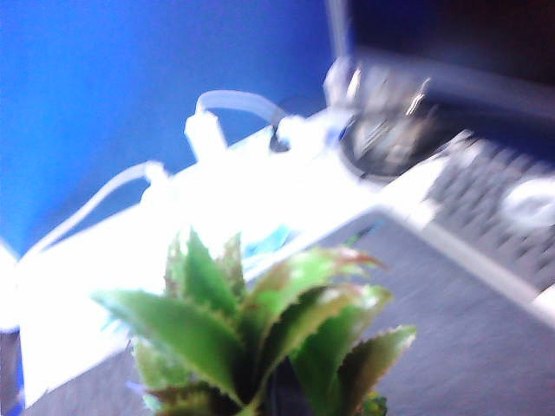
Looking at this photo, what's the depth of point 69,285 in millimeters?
511 mm
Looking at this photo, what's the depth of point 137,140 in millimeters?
558 mm
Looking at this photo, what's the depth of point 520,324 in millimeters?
308 mm
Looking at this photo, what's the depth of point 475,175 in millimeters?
435 mm
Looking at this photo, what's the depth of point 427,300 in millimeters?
347 mm
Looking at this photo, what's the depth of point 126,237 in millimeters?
565 mm
